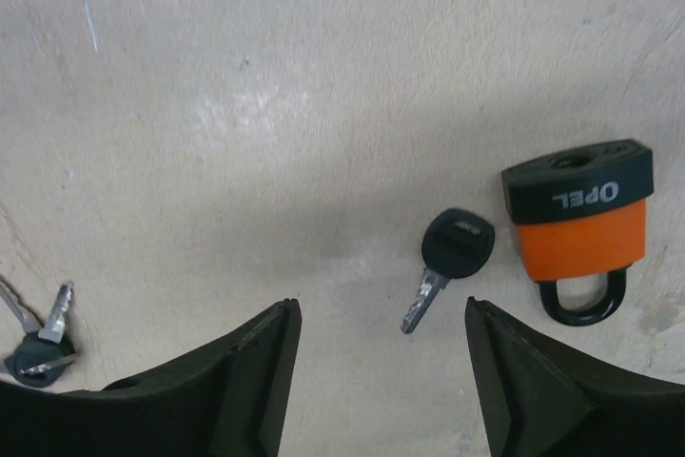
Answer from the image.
If tape were laid horizontally from the left edge of the picture, which would it reach using less tape, the key at (458, 237) or the padlock at (578, 189)? -> the key
Camera's view: is leftward or rightward the way to push the padlock at (578, 189) so it ends up touching the key at (458, 237)? -> leftward
